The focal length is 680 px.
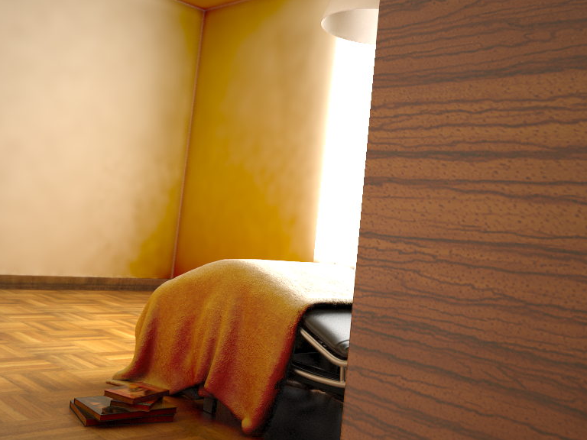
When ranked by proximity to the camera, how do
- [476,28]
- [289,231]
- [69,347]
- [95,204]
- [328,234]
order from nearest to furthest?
[476,28] → [69,347] → [328,234] → [289,231] → [95,204]

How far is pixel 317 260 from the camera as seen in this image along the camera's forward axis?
4548mm

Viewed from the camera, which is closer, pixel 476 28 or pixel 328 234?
pixel 476 28

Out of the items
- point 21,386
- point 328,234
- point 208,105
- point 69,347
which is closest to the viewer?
point 21,386

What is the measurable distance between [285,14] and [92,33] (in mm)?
1514

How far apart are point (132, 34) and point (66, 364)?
132 inches

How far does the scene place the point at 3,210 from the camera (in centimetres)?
474

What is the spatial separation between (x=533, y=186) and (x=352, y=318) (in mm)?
81

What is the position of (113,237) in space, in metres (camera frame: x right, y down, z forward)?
(-1.43, 0.14, 5.38)

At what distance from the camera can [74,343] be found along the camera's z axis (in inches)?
126

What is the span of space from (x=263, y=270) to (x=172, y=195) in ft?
11.8

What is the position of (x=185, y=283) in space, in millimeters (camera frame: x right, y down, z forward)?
(-393, 230, 2482)

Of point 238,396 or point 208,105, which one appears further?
point 208,105

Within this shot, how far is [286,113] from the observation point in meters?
4.99

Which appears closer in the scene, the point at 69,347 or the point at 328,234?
the point at 69,347

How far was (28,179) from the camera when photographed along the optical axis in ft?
15.9

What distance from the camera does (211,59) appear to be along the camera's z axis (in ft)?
18.7

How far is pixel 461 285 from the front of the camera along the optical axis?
0.72 feet

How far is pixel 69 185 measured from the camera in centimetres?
508

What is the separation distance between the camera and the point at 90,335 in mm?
3430

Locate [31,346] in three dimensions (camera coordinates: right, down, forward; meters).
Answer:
(-1.16, 0.56, 3.03)

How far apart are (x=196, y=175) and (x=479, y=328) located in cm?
558

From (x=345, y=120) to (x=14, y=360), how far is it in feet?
8.44
